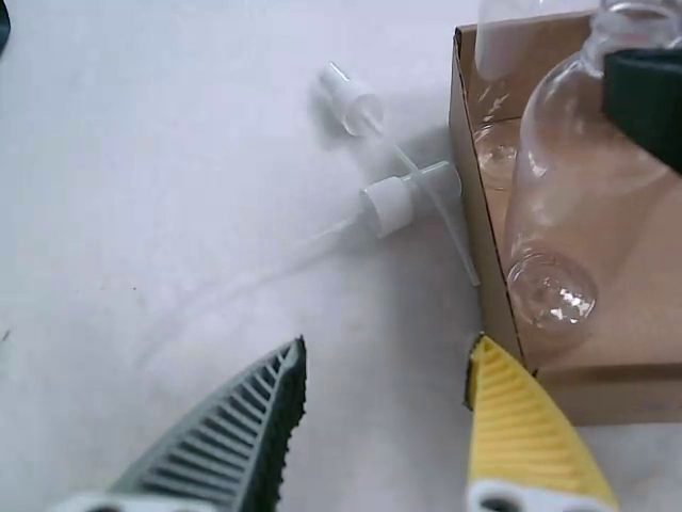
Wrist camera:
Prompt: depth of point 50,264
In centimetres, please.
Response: Approximately 18.9 cm.

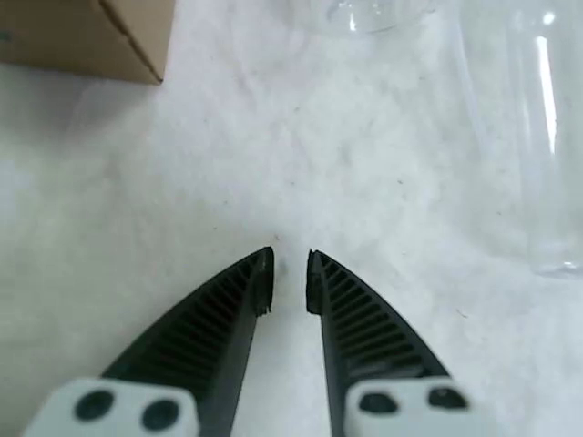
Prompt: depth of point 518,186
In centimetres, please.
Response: Approximately 19.9 cm.

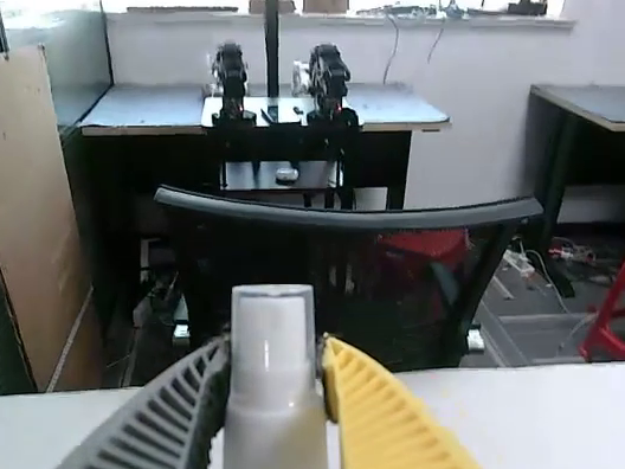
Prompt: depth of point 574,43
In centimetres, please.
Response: Approximately 224.3 cm.

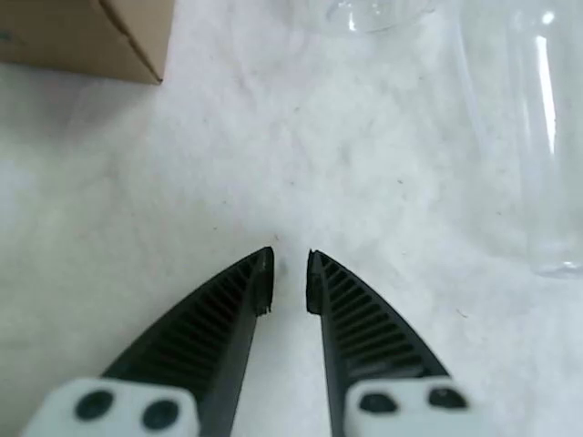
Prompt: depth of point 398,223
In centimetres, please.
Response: Approximately 19.2 cm.

